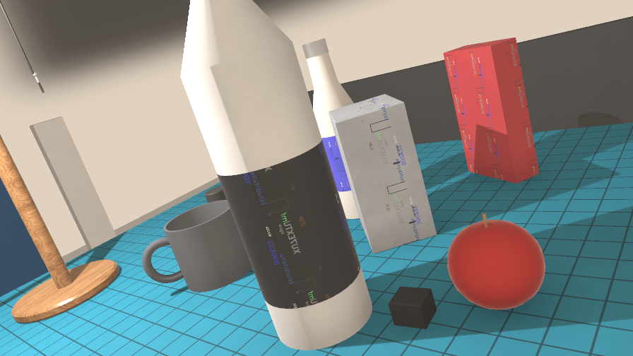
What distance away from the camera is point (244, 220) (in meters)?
0.34

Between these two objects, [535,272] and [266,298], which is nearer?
[535,272]

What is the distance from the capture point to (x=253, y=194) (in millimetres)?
330

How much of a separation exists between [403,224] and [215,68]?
26.9cm

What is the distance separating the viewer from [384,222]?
481 millimetres

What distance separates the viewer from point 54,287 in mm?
655

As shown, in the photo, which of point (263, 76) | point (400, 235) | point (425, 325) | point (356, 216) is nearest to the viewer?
point (263, 76)

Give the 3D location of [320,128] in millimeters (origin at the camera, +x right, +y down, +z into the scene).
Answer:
(5, -62, 575)

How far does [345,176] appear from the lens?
583 millimetres

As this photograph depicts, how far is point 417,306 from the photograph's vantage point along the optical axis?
0.34m

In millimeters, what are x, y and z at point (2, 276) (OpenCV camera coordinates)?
(-1199, 376, 1734)

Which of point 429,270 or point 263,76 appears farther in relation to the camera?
point 429,270

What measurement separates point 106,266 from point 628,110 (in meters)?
0.88

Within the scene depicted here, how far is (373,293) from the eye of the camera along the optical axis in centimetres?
41.7

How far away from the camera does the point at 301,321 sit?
1.176 feet

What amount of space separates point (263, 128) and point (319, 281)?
12.5cm

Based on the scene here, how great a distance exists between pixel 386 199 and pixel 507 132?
181mm
